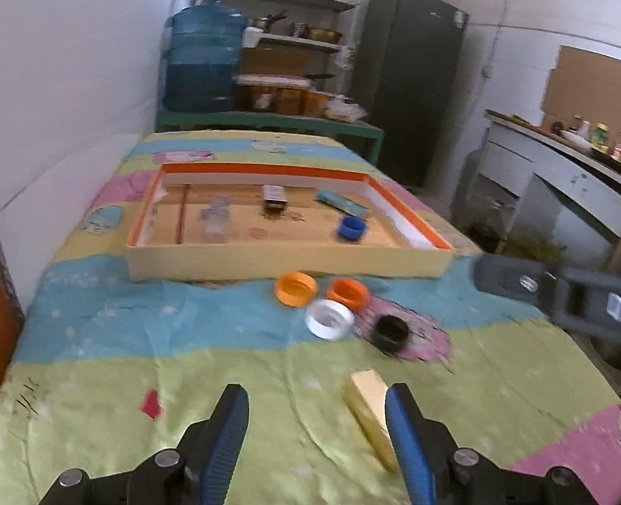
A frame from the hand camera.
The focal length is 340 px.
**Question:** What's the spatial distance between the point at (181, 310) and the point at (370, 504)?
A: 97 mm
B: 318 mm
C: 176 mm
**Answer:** C

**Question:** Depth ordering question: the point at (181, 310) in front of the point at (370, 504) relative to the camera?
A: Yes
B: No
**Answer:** B

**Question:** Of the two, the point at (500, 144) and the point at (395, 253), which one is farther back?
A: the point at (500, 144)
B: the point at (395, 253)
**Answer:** A

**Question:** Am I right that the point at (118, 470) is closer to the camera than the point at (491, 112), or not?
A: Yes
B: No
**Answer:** A

